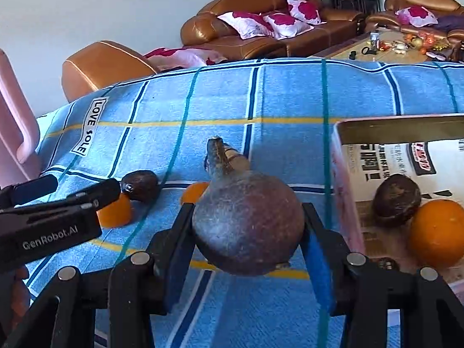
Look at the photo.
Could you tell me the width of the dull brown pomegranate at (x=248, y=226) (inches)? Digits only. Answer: 1.7
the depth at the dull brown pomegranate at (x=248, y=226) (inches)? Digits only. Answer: 3.5
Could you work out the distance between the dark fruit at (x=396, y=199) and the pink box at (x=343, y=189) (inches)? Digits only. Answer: 1.6
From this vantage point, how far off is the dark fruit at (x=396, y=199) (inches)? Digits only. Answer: 5.8
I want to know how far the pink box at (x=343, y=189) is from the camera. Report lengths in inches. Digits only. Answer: 6.0
